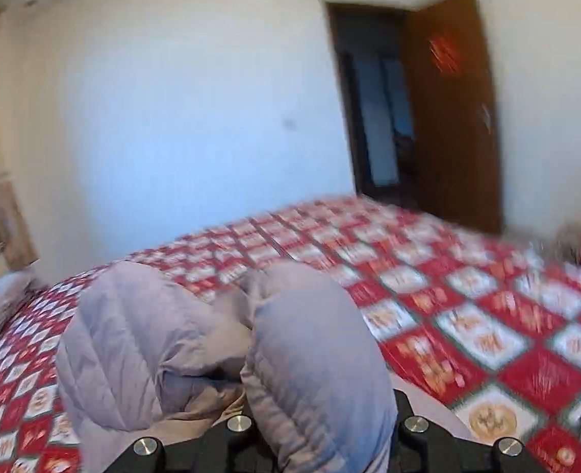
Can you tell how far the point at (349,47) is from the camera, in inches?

146.2

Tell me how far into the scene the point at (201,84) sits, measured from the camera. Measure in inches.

77.0

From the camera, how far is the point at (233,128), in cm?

210.3

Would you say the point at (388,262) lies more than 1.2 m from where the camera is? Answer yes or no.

No.

